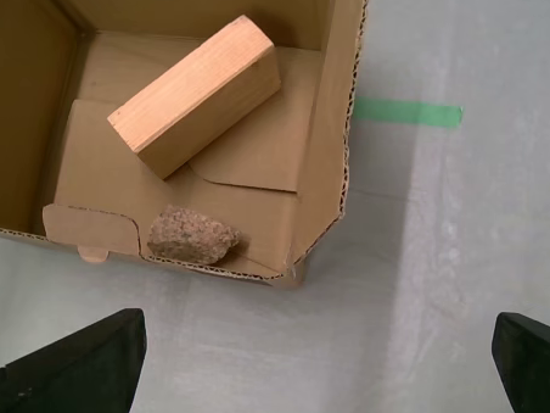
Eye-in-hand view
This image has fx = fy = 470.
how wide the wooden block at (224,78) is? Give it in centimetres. 6.1
